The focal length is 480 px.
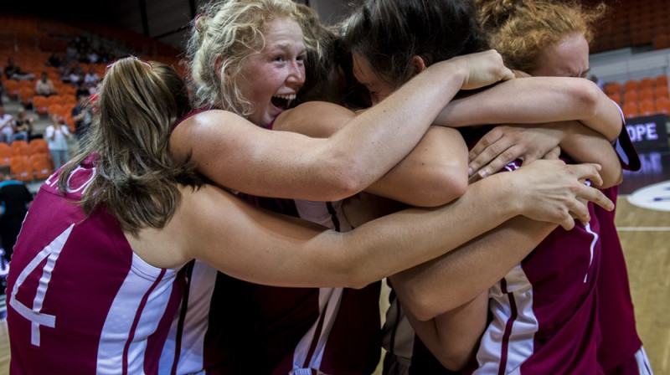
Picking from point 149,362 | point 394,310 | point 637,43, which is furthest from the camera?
point 637,43

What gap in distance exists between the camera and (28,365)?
48.6 inches

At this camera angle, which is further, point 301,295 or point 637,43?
point 637,43

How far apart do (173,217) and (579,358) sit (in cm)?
104

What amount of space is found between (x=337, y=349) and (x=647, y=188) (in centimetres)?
625

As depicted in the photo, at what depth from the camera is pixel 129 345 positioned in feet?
4.07

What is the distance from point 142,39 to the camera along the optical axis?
15.5m

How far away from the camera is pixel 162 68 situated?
1367 mm

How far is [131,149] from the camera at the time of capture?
1203 millimetres

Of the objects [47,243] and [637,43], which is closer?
[47,243]

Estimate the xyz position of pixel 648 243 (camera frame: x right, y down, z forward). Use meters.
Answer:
(2.60, 0.46, 4.01)

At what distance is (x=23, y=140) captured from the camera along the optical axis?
8.02 m

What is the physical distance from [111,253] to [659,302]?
119 inches

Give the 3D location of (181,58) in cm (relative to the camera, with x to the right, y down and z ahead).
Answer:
(-55, -46, 173)

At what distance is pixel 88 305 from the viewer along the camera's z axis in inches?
45.4

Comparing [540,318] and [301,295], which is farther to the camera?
[301,295]

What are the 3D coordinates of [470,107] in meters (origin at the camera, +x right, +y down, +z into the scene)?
(0.33, -0.19, 1.17)

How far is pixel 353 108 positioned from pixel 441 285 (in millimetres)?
691

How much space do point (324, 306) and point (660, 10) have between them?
51.6 ft

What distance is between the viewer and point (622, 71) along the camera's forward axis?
12.3m

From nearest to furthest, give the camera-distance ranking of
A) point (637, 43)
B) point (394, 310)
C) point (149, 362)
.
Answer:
point (149, 362), point (394, 310), point (637, 43)

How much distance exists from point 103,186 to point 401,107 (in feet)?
2.45

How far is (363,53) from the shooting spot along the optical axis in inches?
49.5
